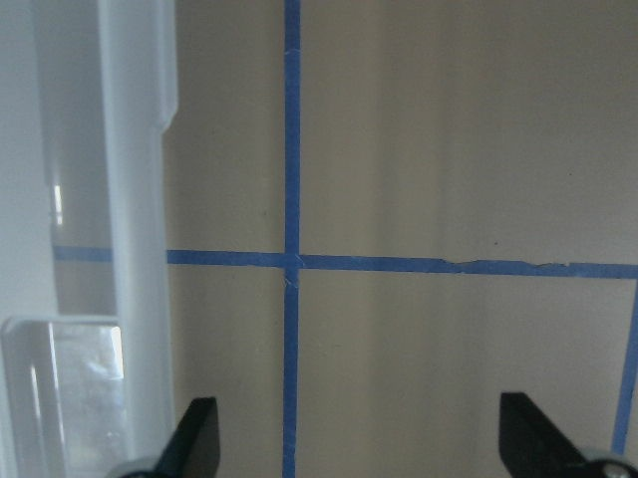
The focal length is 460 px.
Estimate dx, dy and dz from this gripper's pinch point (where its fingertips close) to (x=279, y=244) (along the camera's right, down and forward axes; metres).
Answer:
(-0.040, -0.054, 0.152)

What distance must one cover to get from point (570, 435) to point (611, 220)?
156 millimetres

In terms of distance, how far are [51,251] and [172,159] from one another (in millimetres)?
109

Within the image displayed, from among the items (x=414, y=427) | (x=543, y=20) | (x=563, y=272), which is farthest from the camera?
(x=414, y=427)

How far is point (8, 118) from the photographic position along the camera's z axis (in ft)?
0.995

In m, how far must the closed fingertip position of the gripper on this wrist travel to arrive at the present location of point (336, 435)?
0.197

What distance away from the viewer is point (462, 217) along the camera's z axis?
304mm

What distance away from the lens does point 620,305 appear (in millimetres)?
311

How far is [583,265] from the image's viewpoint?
30.6 cm

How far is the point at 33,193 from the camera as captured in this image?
0.312 meters

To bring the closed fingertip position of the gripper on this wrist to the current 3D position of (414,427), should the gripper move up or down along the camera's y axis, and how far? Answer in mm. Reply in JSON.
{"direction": "down", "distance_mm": 79}

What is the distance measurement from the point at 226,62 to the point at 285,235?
116mm

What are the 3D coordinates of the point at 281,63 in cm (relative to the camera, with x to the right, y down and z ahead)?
(-2.5, -11.0, 29.0)

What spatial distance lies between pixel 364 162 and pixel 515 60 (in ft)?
0.363

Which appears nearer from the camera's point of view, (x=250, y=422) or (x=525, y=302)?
(x=525, y=302)

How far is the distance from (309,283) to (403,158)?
103 millimetres

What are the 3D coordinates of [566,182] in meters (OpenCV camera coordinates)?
(0.157, -0.036, 0.297)

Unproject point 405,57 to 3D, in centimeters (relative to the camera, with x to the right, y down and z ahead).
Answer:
(5.2, -11.2, 28.6)

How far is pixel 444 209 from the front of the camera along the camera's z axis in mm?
303

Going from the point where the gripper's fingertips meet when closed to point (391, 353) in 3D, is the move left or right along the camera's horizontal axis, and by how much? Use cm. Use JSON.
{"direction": "right", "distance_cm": 3.7}

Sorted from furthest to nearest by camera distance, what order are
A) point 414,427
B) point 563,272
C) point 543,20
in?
point 414,427, point 563,272, point 543,20

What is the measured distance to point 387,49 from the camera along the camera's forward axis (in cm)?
28.5

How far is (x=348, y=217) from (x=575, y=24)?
0.592ft

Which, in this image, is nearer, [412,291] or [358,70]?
[358,70]

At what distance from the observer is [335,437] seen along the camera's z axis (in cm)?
33.8

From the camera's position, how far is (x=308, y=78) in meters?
0.291

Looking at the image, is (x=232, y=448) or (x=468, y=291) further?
(x=232, y=448)
